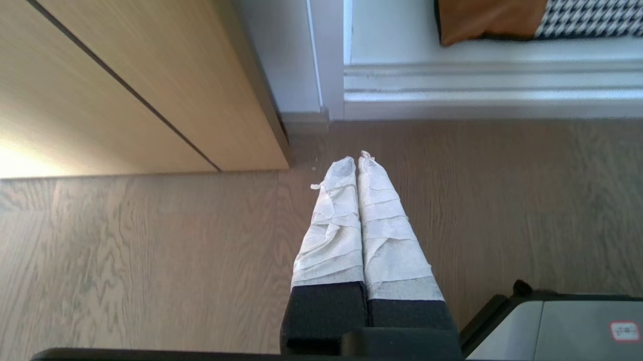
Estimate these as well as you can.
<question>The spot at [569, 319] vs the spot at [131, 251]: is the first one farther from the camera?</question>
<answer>no</answer>
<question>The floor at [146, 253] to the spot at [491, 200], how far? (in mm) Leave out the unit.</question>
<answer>742</answer>
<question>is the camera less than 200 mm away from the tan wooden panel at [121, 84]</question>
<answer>no</answer>
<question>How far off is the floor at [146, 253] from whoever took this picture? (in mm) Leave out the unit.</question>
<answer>705</answer>
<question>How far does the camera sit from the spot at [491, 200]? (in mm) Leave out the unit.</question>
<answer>705</answer>
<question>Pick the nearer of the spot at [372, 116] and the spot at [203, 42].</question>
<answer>spot at [203, 42]</answer>
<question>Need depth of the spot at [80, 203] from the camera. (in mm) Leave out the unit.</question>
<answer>742</answer>
